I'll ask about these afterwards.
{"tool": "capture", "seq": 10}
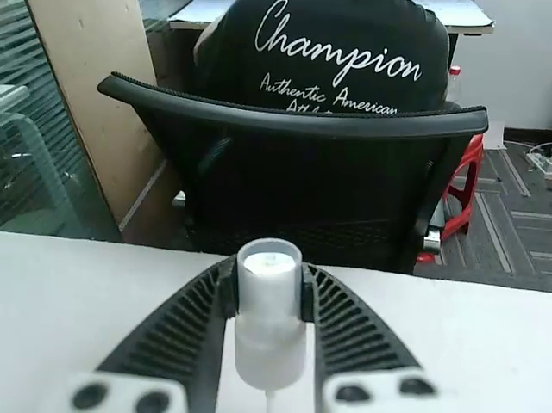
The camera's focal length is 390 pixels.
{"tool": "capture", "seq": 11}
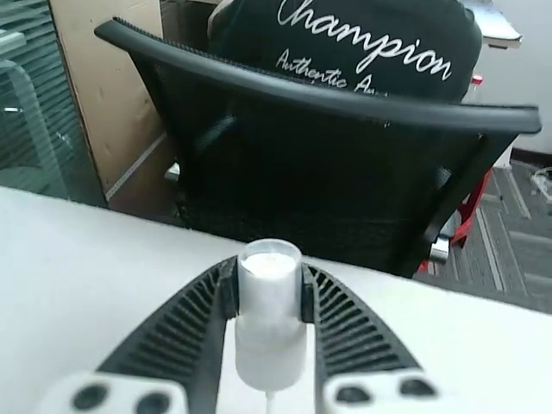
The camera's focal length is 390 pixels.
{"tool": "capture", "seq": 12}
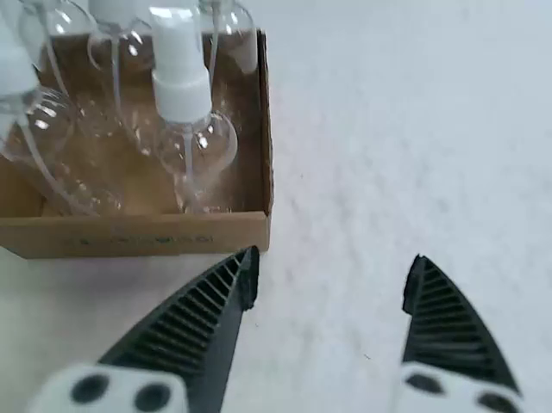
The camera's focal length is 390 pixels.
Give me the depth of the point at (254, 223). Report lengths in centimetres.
About 21.6 cm
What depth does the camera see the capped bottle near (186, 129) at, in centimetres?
About 17.2 cm
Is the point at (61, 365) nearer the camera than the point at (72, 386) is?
No
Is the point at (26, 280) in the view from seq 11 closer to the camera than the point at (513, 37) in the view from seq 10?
Yes
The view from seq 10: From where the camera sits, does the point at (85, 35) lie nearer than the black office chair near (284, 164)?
No
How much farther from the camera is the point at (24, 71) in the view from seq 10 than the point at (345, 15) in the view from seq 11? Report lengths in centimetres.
42.8 cm
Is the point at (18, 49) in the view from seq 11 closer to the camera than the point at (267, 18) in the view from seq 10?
No
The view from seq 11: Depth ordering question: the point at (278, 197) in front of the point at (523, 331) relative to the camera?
No
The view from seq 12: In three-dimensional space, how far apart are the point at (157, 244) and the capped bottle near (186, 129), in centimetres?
About 9.0 cm
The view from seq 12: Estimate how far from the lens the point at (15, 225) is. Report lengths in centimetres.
About 20.0 cm
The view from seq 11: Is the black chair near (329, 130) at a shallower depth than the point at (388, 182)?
Yes
